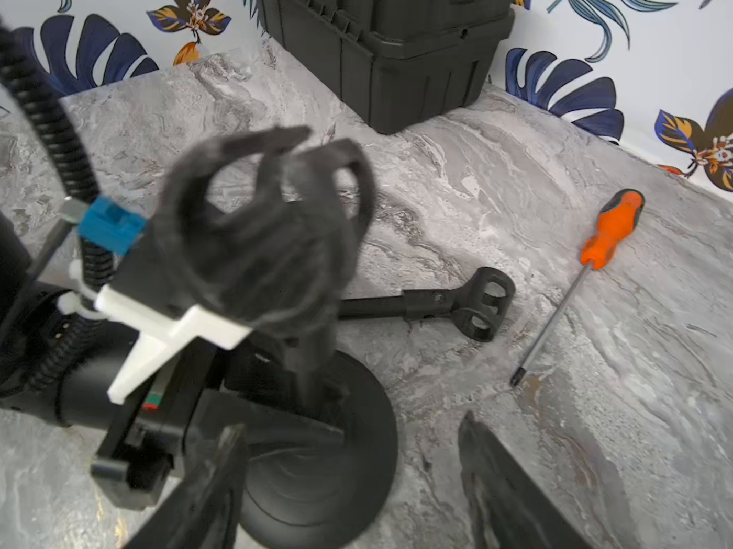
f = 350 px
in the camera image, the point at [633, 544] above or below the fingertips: below
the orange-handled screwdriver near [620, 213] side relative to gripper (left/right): right
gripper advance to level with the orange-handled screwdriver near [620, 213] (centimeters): 26.5
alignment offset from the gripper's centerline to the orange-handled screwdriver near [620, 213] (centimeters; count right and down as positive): (25.7, 4.1)
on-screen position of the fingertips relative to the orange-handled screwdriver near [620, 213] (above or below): below
